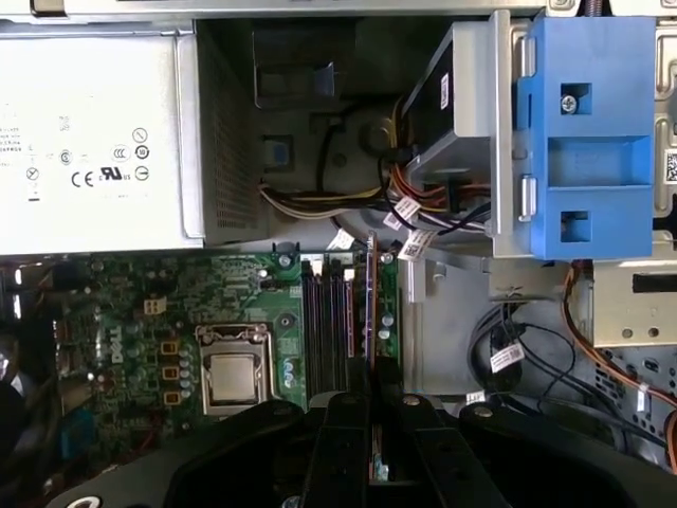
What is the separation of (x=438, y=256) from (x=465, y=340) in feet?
0.386

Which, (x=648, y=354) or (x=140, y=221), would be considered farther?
(x=648, y=354)

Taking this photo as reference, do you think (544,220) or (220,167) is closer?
(544,220)

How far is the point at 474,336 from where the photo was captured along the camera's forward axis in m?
0.315

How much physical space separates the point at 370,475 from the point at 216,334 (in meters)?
0.231

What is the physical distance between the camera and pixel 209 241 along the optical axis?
16.0 centimetres

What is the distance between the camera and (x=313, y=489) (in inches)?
2.92

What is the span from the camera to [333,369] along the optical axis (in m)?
0.297

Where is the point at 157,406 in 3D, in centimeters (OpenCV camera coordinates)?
(-13.3, 10.8, 30.2)

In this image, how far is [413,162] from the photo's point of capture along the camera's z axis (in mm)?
232

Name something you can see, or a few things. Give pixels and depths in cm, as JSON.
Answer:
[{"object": "processor socket", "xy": [233, 377], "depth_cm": 29.7}, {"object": "grey power supply", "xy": [96, 126], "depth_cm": 14.9}, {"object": "blue drive bracket", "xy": [588, 138], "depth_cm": 14.3}]

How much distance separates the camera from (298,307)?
300 mm

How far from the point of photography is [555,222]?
143 mm

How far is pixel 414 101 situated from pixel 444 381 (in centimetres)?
21.0

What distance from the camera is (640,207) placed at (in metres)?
0.144

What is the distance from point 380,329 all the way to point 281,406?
0.188m

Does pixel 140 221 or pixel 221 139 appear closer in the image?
pixel 140 221

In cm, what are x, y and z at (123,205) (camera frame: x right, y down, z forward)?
(-7.9, -1.9, 15.1)
